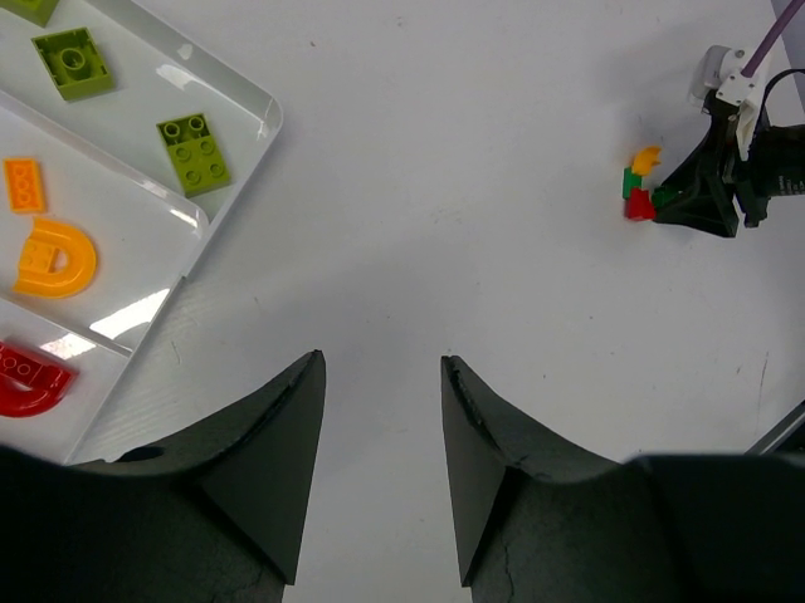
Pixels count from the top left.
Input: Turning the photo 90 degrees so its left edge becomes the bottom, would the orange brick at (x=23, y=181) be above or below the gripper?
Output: below
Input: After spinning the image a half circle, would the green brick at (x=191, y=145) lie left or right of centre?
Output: right
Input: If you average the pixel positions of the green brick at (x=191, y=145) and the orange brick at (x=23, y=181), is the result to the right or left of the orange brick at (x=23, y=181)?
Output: right
